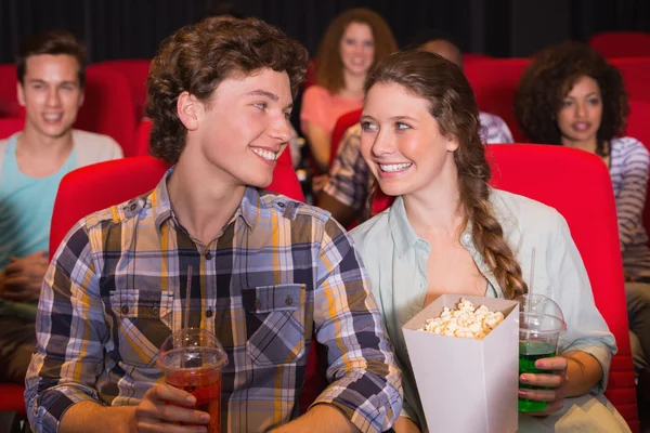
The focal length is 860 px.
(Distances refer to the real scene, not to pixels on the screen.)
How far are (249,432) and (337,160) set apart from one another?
133cm

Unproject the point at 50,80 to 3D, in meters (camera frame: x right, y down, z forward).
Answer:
(-0.92, -0.46, 2.88)

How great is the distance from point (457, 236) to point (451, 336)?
662mm

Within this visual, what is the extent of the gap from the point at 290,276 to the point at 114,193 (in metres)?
0.43

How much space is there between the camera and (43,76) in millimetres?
2873

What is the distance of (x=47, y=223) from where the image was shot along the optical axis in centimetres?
261

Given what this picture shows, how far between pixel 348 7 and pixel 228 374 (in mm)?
4909

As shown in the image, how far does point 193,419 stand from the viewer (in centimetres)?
119

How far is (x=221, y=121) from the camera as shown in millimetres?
1626

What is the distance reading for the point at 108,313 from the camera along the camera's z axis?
158 cm

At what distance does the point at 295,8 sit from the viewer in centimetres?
611

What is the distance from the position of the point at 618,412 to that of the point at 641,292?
0.92 m

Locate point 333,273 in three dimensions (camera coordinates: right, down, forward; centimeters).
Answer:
(2, 11, 160)

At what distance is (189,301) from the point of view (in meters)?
1.47

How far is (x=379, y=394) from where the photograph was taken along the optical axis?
1467 mm

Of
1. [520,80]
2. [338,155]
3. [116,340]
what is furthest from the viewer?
[520,80]

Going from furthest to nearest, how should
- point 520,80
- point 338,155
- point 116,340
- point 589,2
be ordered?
point 589,2
point 520,80
point 338,155
point 116,340

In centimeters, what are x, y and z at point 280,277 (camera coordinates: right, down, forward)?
(-8, 12, 161)

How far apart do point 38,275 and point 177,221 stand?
0.89 metres

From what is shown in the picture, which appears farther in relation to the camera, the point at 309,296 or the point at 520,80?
the point at 520,80

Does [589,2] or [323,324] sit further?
[589,2]

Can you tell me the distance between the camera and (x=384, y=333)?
1567mm
